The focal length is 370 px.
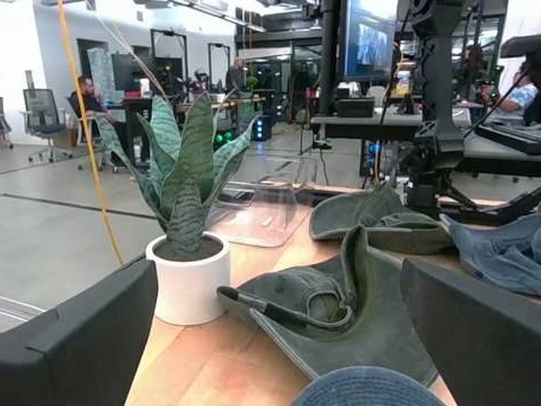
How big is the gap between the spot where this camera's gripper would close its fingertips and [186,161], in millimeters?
245

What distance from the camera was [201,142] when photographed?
0.33 meters

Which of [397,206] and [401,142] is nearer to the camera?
[397,206]

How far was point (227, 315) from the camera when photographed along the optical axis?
41.2 centimetres

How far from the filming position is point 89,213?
125.06 inches

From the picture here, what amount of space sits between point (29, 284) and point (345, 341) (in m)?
2.25

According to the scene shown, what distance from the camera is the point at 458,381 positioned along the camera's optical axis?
8.6 centimetres

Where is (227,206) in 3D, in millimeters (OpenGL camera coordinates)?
(-93, -8, -768)

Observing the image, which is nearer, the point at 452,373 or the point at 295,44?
the point at 452,373

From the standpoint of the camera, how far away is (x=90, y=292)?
0.08 metres

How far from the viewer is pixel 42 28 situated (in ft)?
16.70

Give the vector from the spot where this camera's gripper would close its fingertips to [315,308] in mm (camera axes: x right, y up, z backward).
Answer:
(46, -92, -284)

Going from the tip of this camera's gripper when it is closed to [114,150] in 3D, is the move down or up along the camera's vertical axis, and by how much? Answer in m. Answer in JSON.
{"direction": "up", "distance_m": 0.075}

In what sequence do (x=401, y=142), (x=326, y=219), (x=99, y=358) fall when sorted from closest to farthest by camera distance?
(x=99, y=358)
(x=326, y=219)
(x=401, y=142)

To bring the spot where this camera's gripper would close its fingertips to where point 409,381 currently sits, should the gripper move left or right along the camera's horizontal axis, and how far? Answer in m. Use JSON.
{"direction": "right", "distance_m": 0.100}

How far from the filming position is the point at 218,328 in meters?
0.39

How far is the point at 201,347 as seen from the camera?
36.0 cm

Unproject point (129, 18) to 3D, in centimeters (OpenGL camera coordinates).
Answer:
(-213.3, 277.8, -534.5)

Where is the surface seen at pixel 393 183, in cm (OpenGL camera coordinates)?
(27.4, 4.4, -84.1)

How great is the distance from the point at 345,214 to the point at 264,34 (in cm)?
547.2

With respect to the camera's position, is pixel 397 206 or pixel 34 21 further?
pixel 34 21

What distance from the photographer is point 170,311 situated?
390mm

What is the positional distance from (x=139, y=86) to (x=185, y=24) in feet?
5.38

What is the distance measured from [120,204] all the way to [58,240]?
2.929 feet

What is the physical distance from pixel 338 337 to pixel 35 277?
2.30 metres

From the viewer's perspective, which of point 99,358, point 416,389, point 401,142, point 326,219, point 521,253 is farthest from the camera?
point 401,142
